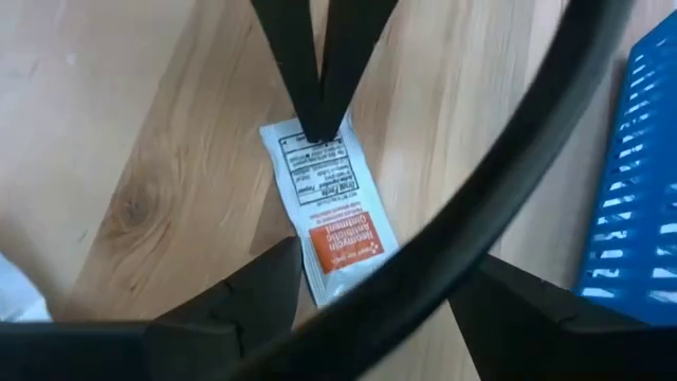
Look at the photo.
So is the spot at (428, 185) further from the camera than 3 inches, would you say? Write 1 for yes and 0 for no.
1
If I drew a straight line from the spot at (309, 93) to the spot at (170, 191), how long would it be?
roughly 2.1 inches
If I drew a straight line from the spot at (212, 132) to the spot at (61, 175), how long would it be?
Estimated: 1.8 inches.
